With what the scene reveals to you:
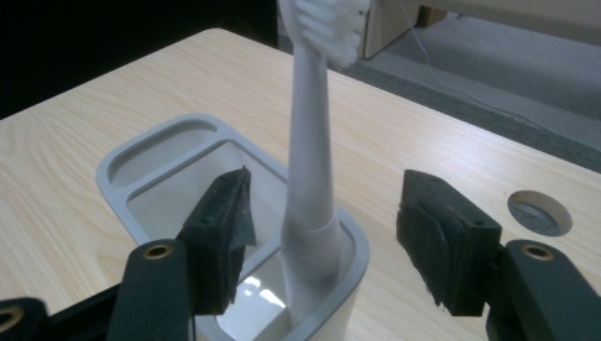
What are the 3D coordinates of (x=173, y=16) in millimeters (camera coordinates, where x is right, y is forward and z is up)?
(-411, 1014, 496)

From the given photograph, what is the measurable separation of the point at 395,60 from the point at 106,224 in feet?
5.902

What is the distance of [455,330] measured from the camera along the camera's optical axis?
21.9 cm

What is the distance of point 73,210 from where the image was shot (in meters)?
0.294

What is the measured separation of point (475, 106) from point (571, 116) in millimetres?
401

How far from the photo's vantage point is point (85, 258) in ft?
0.855

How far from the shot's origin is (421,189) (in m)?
0.089

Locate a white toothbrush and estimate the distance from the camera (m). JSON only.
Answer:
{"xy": [313, 177], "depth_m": 0.099}

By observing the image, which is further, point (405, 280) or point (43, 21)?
point (43, 21)

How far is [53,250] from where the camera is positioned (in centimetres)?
26.5

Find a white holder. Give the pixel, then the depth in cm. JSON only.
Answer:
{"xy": [144, 196], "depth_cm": 16.4}

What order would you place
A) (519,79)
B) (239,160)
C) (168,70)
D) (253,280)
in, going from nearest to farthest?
1. (253,280)
2. (239,160)
3. (168,70)
4. (519,79)

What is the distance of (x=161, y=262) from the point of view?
0.203 feet

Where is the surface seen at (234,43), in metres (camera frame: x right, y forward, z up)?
(-0.108, 0.516, 0.208)

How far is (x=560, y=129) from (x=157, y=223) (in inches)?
68.01

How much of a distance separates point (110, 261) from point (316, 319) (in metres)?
0.217

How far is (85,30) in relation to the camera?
81.8 centimetres

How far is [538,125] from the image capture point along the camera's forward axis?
1.409m

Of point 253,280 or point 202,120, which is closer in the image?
point 253,280
